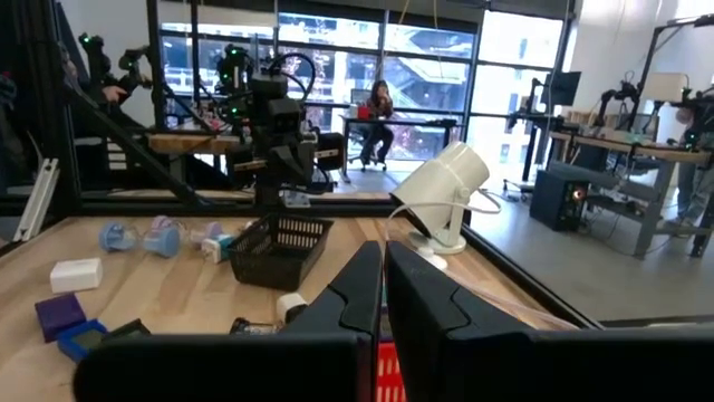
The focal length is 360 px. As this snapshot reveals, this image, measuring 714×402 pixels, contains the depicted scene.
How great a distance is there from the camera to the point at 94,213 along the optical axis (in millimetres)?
670

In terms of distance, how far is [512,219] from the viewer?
11.442 feet

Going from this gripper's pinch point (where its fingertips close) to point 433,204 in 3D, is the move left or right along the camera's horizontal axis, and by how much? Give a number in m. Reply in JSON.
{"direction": "right", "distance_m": 0.116}

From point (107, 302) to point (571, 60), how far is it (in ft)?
17.465

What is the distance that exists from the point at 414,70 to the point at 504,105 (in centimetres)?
132.7

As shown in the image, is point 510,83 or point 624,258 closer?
point 624,258

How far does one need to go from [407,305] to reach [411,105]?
476.0 centimetres

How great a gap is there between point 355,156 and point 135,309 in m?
3.811

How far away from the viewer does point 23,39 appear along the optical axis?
0.576 m

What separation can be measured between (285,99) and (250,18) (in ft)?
13.457

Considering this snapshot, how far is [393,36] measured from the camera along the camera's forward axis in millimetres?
4397

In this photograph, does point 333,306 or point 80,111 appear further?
point 80,111

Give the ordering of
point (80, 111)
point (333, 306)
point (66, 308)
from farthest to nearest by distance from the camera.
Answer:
1. point (80, 111)
2. point (66, 308)
3. point (333, 306)

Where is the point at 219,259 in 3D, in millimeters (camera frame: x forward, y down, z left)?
(526, 91, 198)

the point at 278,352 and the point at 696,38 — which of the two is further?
the point at 696,38

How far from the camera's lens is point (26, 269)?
470 millimetres

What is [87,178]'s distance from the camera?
1608 mm

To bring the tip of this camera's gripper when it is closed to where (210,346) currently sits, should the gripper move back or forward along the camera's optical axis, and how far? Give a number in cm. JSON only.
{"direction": "back", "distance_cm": 7.4}

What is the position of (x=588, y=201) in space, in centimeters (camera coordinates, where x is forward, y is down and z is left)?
(316.2, 4.2, -206.3)

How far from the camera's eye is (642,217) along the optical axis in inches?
110.75

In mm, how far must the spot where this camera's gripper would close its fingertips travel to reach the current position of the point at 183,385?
79

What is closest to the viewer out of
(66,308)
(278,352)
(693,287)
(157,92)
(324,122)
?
(278,352)

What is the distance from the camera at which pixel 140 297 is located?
43.2cm

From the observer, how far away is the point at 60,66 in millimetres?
592

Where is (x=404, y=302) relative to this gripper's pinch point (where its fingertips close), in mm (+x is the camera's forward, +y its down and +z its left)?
(-30, 5, 0)

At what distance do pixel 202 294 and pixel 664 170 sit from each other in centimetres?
330.1

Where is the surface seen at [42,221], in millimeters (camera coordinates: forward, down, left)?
(602, 42, 526)
